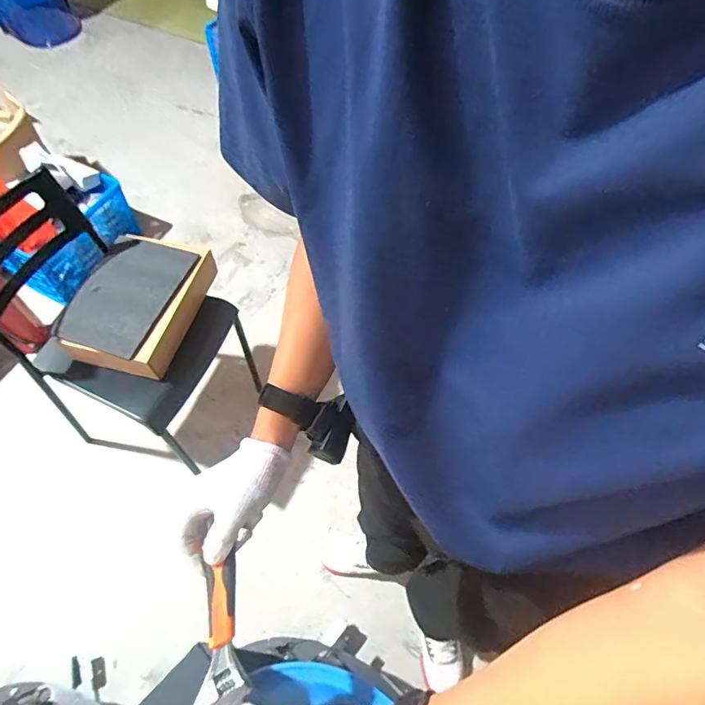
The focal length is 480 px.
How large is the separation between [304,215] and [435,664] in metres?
1.17

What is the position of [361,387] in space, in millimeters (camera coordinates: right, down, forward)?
(6, 27, 371)

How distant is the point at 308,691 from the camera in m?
0.50

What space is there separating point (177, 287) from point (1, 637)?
1283 millimetres

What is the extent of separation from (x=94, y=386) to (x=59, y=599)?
988 millimetres

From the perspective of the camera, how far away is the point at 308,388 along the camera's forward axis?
46.4 centimetres

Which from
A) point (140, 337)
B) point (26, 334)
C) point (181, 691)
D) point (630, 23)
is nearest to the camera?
point (630, 23)

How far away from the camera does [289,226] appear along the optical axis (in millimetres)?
1980

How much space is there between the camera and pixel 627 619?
0.850ft

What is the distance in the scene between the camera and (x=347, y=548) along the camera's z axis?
4.213ft

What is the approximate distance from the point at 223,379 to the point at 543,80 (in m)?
1.49

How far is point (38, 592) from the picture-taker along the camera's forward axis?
59.66 inches

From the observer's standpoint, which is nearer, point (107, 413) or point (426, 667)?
point (426, 667)

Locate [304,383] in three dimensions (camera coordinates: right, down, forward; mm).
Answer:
(-47, 30, 462)

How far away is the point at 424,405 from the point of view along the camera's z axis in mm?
325

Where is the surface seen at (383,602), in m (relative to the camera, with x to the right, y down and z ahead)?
(0.081, 0.660, 1.228)

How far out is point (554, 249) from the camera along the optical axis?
203 mm

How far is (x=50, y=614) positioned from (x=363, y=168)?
188.4cm

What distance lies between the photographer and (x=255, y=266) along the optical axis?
6.282 ft

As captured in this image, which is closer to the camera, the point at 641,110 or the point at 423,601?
the point at 641,110

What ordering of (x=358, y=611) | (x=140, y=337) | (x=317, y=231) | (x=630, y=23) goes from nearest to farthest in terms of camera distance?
(x=630, y=23)
(x=317, y=231)
(x=140, y=337)
(x=358, y=611)

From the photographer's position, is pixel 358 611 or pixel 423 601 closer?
pixel 423 601

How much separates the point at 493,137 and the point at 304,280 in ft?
0.93
